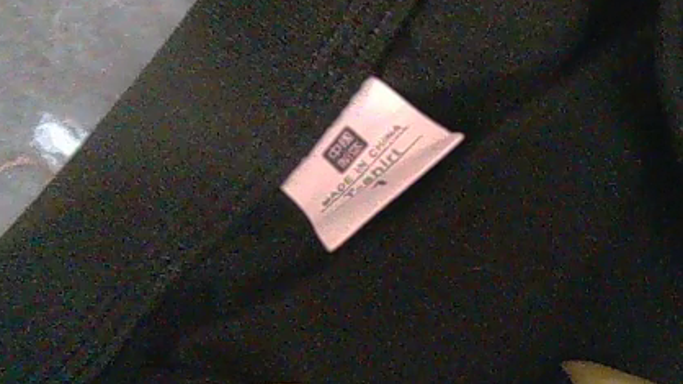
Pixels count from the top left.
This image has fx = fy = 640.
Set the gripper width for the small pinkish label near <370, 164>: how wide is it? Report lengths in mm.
approximately 13 millimeters
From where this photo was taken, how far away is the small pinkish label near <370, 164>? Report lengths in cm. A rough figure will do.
approximately 9 centimeters
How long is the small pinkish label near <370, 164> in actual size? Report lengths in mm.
approximately 21 millimeters
